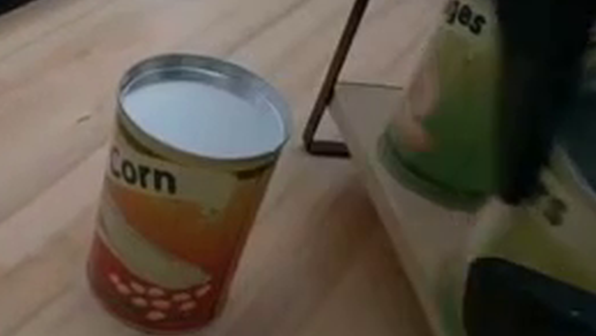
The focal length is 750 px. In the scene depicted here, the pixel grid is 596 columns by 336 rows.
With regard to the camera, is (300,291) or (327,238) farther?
(327,238)

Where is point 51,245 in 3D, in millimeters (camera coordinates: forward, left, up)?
(334, 115, -36)

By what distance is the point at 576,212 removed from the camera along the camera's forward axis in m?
0.225

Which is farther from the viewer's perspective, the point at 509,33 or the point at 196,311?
the point at 196,311

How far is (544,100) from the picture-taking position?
212mm

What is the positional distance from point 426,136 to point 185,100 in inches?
4.89

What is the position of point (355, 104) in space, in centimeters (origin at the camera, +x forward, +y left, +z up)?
(41.7, -2.9, 3.4)

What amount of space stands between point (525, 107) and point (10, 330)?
211mm

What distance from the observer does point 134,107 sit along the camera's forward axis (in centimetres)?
27.1

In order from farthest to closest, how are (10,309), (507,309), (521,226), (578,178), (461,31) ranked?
(461,31) → (10,309) → (521,226) → (578,178) → (507,309)

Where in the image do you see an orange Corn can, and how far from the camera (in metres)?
(187, 192), 0.268 metres

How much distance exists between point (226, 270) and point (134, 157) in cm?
7.0

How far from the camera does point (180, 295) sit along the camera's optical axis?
304 mm

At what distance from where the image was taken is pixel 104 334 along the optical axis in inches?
12.06

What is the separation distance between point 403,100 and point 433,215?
0.182 feet

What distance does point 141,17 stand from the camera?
0.520 meters

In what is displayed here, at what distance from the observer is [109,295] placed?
1.024 feet

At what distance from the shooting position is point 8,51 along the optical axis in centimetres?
44.0
